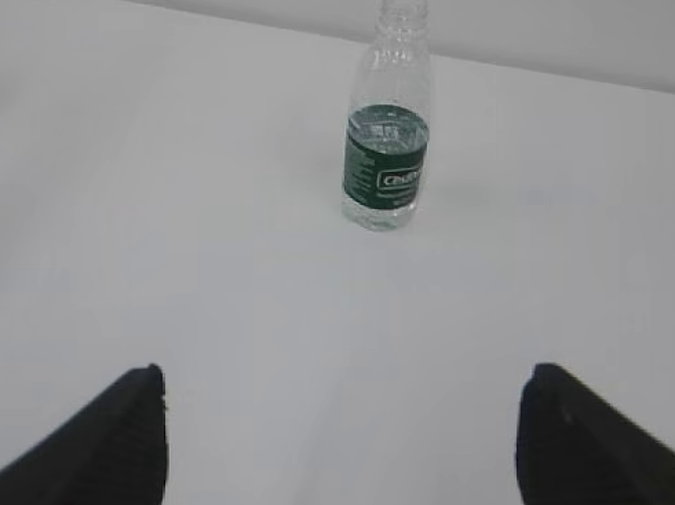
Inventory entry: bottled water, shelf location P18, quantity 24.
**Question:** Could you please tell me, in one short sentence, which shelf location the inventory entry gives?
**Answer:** The shelf location given is P18.

**Question:** How far apart, point to point, are point 492,241 and the bottle located at 386,121? Tell me briefly.
**Answer:** Straight line: 0.133 metres.

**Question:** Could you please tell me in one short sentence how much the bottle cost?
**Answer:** I can't tell the bottle's price from the photo.

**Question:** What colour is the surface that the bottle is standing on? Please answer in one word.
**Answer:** White

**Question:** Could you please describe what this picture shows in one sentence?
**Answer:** A clear plastic bottle with a dark green label stands on a plain white surface, with two dark gripper fingers visible at the bottom corners.

